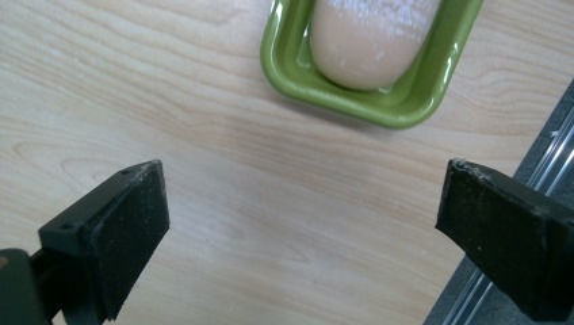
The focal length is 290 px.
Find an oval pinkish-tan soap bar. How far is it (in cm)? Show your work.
Location: (370, 33)
Edge pixels: (312, 45), (421, 45)
Size in pixels = 421 - 312 = 109 px
Actual size ≈ 5.1 cm
Depth = focal length · actual size / size in pixels = 290 · 5.1 / 109 = 13.6 cm
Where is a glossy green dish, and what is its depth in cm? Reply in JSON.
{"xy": [397, 106], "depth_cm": 14.9}
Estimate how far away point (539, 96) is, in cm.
17.9
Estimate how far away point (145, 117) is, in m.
0.182
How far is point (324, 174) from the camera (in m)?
0.190
